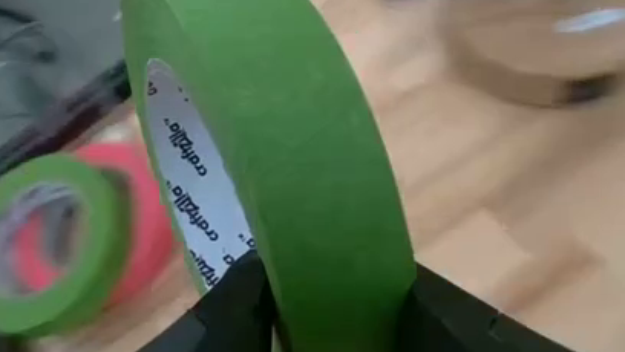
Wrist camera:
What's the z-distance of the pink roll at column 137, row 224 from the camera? Approx. 32.8 cm.
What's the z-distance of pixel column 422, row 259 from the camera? Approx. 31.0 cm.
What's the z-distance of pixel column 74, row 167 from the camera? Approx. 33.0 cm.
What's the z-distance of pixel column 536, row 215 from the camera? Approx. 30.8 cm.
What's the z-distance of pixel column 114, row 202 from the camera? Approx. 31.5 cm.
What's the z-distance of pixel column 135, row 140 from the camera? Approx. 39.1 cm.
